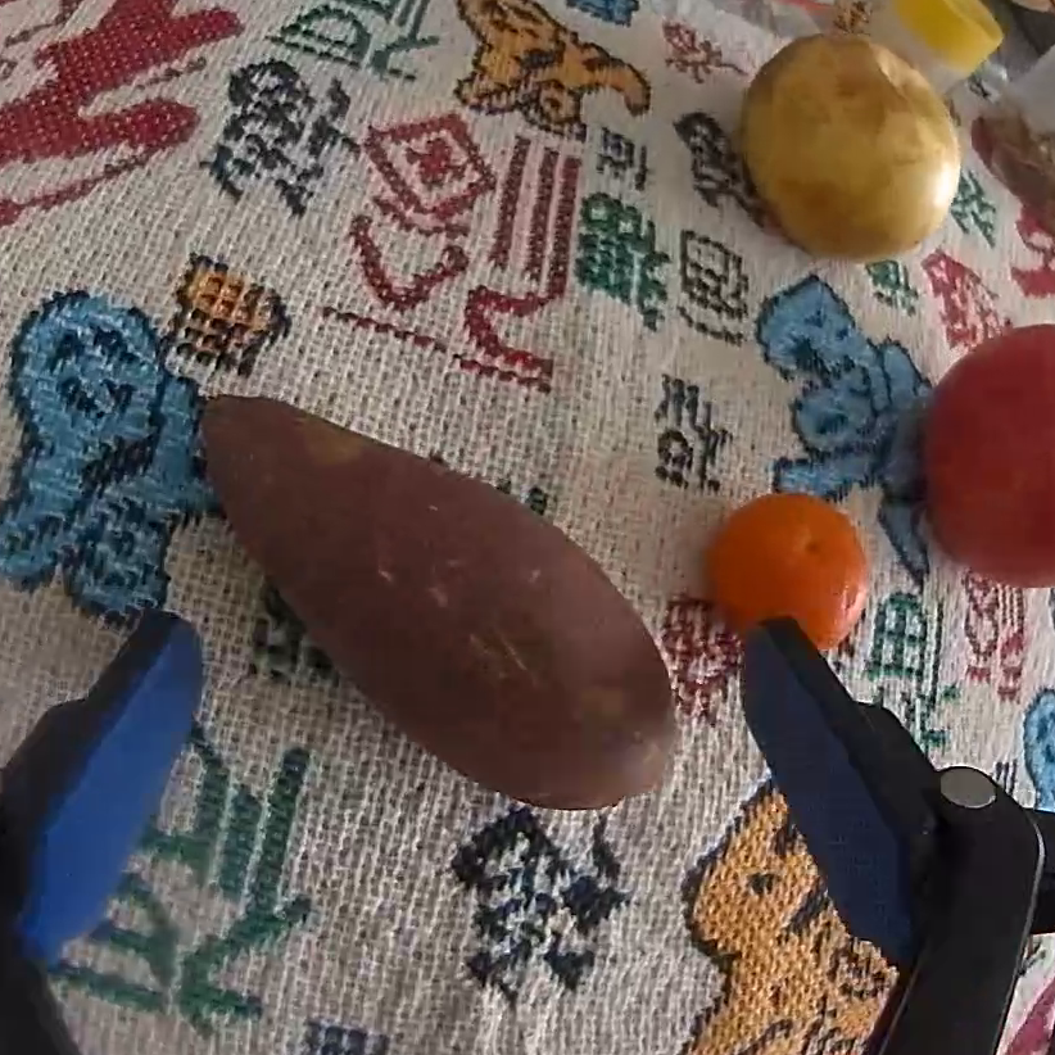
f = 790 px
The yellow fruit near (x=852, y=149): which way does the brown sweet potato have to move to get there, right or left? right
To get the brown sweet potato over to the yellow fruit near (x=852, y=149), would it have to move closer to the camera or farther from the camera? farther
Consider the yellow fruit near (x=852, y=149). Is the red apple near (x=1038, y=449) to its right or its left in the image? right
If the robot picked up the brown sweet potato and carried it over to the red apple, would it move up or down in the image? up
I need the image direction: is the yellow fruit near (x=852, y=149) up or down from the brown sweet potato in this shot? up
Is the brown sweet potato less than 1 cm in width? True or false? false
